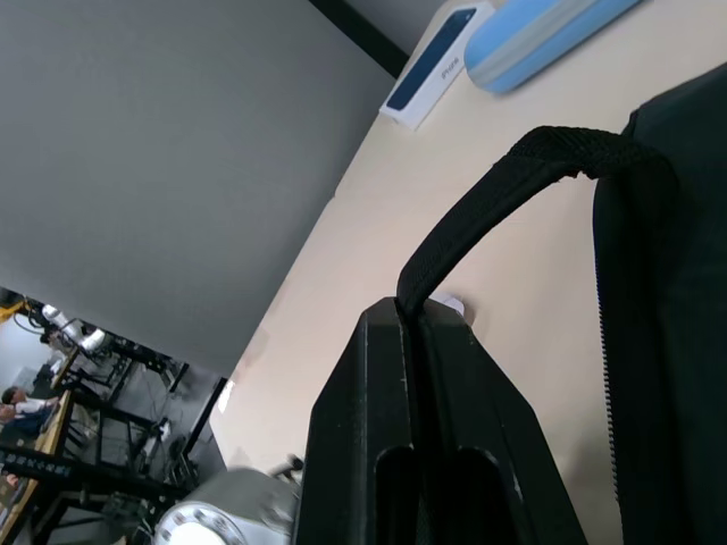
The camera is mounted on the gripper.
Range to the spot at pixel (285,267)? Round it. Don't use digits.
Answer: Seventy-three centimetres
Tell me how much more distant the spot at pixel (478,75) is than the spot at pixel (233,505). Round it. Don't use digits.
Answer: Nineteen centimetres
Give me the range from the camera to the spot at pixel (402,91). Round it. Don't use digits.
Answer: Fifty-nine centimetres
Give me the depth of the spot at pixel (384,309). Round it. Don't use digits.
Answer: Nine centimetres
